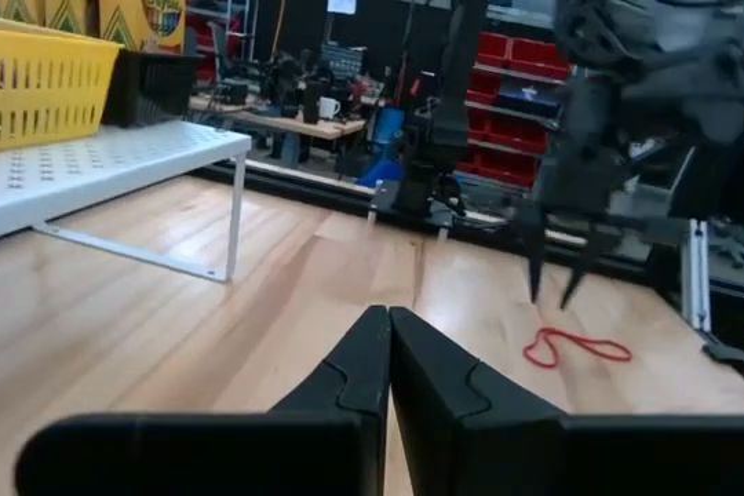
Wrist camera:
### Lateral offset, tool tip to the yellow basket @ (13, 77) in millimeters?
170 mm left, more or less.

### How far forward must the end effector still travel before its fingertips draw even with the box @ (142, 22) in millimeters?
About 246 mm along the axis.

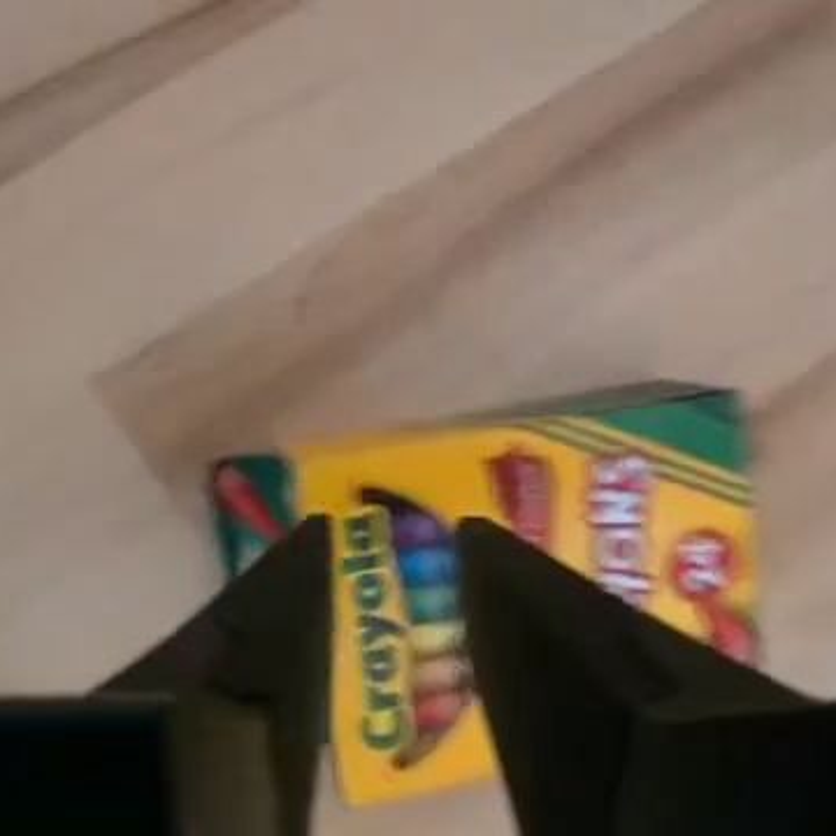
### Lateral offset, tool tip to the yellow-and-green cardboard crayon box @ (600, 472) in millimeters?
45 mm right, more or less.

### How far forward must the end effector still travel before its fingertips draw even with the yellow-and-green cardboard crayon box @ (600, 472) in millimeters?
About 45 mm along the axis.

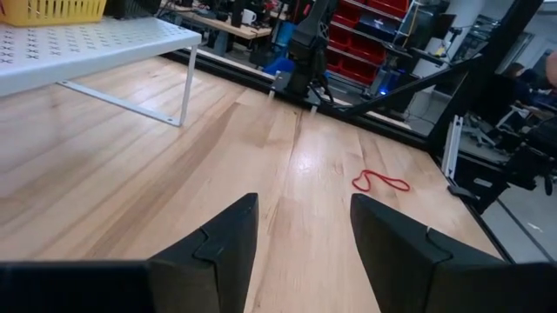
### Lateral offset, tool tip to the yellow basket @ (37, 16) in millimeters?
192 mm left, more or less.

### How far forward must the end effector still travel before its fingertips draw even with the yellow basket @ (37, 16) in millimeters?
About 135 mm along the axis.

